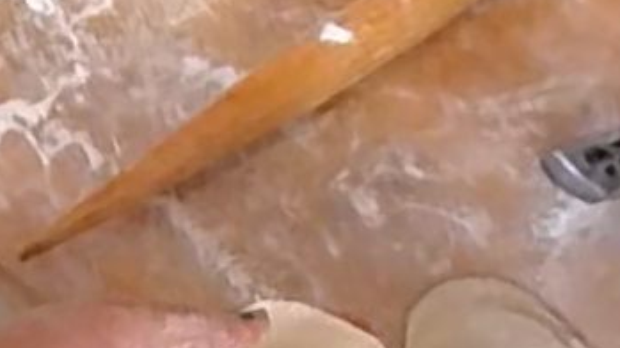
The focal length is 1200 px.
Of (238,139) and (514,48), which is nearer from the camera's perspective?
(238,139)

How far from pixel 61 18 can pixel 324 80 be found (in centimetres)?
12.6

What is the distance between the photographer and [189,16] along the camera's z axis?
54.7 centimetres

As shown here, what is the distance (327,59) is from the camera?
1.668ft

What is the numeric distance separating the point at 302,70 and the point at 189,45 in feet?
0.21

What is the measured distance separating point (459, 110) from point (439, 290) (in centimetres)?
8.8

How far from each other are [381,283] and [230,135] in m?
0.09

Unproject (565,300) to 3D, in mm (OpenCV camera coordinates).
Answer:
(104, 52, 502)

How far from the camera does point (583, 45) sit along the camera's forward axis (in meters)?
0.57

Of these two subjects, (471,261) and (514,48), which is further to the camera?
(514,48)

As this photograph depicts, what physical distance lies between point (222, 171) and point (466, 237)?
10.6 centimetres

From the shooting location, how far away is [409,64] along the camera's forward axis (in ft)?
1.81

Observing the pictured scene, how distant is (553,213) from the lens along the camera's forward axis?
520 mm

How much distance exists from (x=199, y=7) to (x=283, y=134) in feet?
0.25

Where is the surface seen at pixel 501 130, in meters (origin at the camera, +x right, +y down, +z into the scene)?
(0.083, -0.019, 0.537)

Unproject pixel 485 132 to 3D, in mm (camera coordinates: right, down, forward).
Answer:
(76, -18, 535)

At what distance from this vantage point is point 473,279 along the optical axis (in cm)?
49.5

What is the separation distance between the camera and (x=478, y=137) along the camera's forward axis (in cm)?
53.3

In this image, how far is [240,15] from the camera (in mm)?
551

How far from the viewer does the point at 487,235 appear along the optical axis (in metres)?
0.51
